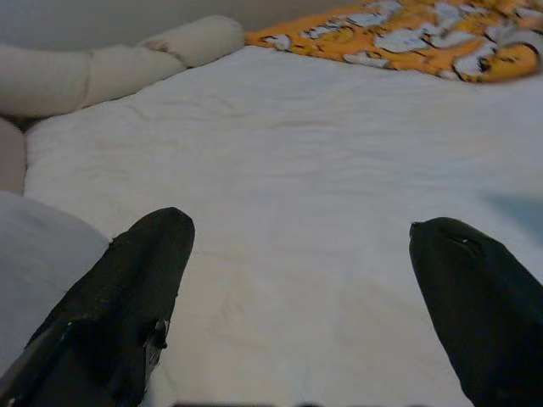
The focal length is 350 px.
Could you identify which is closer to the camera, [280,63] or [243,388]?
[243,388]

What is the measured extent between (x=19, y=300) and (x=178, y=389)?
132mm

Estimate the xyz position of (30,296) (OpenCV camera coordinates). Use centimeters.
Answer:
(-15.3, 5.6, 21.3)

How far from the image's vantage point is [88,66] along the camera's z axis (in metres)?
0.849

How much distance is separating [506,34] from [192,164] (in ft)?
1.984

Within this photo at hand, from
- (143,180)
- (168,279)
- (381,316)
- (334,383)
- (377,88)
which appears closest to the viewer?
(168,279)

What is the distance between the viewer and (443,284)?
0.084 m

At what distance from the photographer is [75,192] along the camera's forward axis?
53.8cm

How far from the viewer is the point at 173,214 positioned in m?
0.096

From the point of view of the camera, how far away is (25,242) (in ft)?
0.816

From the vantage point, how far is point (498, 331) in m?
0.066

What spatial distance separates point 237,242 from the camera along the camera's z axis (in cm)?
38.4

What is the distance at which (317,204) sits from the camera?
416 mm

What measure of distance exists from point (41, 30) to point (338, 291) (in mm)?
1026

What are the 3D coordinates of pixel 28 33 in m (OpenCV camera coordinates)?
(-0.634, -0.446, 0.869)

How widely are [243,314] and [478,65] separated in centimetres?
59.5

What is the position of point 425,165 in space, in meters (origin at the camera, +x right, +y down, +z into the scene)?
(0.195, -0.053, 0.442)

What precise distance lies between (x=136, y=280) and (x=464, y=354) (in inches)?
2.81

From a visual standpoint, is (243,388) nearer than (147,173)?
Yes

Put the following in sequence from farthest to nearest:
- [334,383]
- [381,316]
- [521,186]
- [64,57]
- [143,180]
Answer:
[64,57]
[143,180]
[521,186]
[381,316]
[334,383]

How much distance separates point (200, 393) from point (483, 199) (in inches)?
13.64

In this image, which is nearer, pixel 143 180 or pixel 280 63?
pixel 143 180

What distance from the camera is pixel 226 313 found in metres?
0.308
